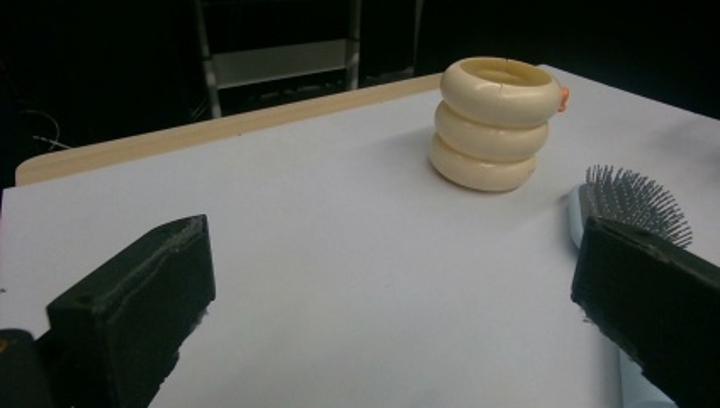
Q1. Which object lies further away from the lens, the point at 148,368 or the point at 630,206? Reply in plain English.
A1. As for the point at 148,368 and the point at 630,206, the farther away is the point at 630,206.

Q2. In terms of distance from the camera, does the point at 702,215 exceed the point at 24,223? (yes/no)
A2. Yes.

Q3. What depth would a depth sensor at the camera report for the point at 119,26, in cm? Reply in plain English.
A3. Looking through the camera, the point at 119,26 is about 124.6cm away.

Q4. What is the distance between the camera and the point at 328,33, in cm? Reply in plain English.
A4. By my estimate, the point at 328,33 is 186.6cm from the camera.

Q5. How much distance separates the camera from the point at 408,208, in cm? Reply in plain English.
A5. The point at 408,208 appears at a camera distance of 32.1cm.

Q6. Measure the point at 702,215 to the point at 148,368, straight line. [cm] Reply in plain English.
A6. A string stretched from the point at 702,215 to the point at 148,368 would measure 45.4cm.

